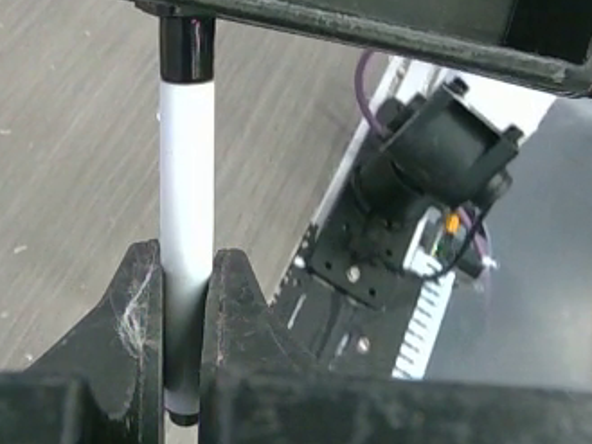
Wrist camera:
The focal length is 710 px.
- How far does point <62, 362> lie from the point of view of this shot? Reply in plain English.
- In camera coordinates, point <62, 362> has a depth of 84 mm.
- How far does the camera sit from point <421, 114>? Reply in plain English.
- The range from the camera to point <421, 114> is 499 mm.
- Distance from point <319, 261> to point <13, 207>? Reply in plain English.
- The direct distance between point <13, 207> and point <319, 261> works out to 237 mm.
- How far into the scene is point <319, 261>, counting from the camera? Reply in plain English.
- From the look of it, point <319, 261> is 565 mm from the camera.
- What is the direct line distance between point <62, 362> and point <155, 117>? Reply in plain English.
- A string stretched from point <62, 362> to point <155, 117> would measure 497 mm.
- Please identify which of point <409, 44> and point <299, 168> is nearest the camera. Reply in plain English.
- Between point <409, 44> and point <299, 168>, the one closer to the camera is point <409, 44>.
- point <13, 207> or point <155, 117> nearer to camera
Reply in plain English.
- Weighing point <13, 207> against point <155, 117> for camera distance, the nearer is point <13, 207>.
- Distance between point <421, 114> and point <409, 44> please
Reply in plain English.
- The 3D distance between point <421, 114> and point <409, 44> comes to 397 mm.
